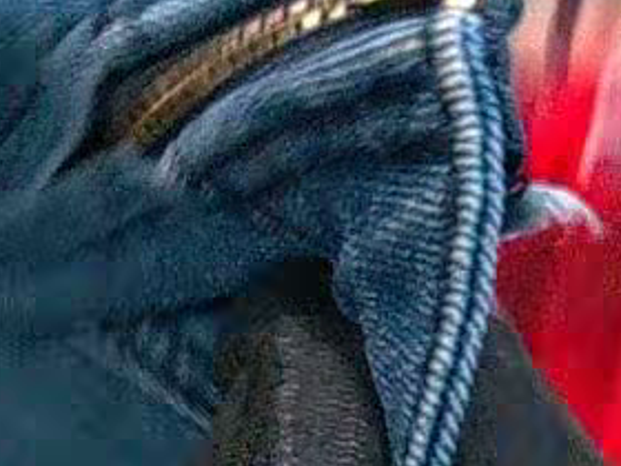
camera-to-surface at (x=486, y=389) distance (cm)	6
depth separation the surface at (x=291, y=380) to the surface at (x=207, y=411) (cm)	4
viewer distance to the surface at (x=52, y=96) (cm)	11
depth reading for the surface at (x=151, y=23) (cm)	10
distance from camera to the surface at (x=1, y=320) (cm)	12
